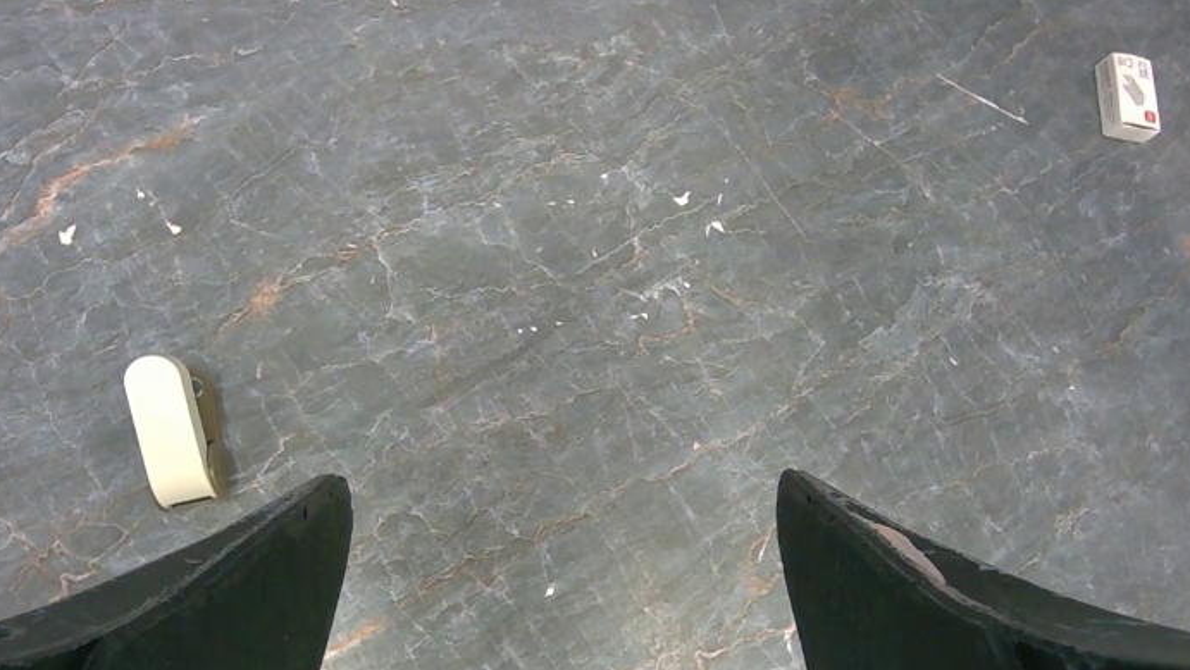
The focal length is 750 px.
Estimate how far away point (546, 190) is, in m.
0.408
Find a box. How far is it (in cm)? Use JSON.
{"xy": [1123, 73], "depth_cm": 49.1}
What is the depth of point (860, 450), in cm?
40.5
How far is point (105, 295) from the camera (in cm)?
35.1
